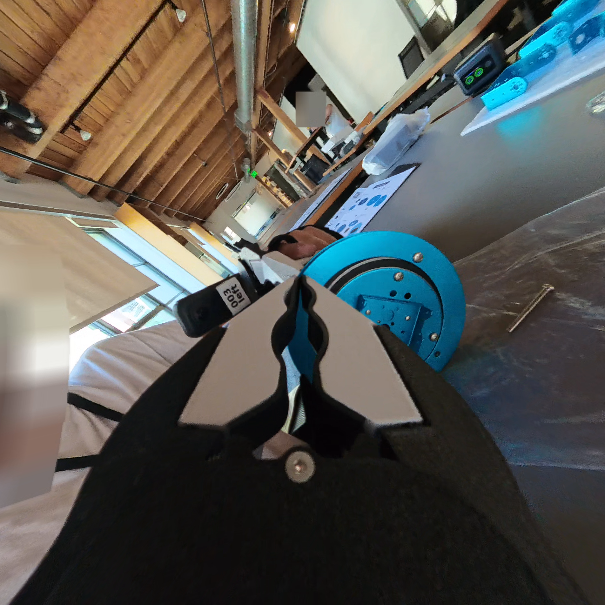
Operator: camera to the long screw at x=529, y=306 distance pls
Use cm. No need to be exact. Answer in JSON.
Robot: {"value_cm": 16}
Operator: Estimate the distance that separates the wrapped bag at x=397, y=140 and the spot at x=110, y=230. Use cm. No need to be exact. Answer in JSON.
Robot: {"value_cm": 527}
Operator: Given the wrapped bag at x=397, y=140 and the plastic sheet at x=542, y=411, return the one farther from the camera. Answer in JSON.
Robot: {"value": "wrapped bag"}
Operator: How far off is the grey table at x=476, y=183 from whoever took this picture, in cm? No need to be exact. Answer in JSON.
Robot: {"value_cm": 31}
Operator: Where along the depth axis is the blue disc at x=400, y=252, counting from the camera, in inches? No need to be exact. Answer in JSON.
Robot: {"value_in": 6}
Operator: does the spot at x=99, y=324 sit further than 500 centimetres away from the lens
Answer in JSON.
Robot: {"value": false}
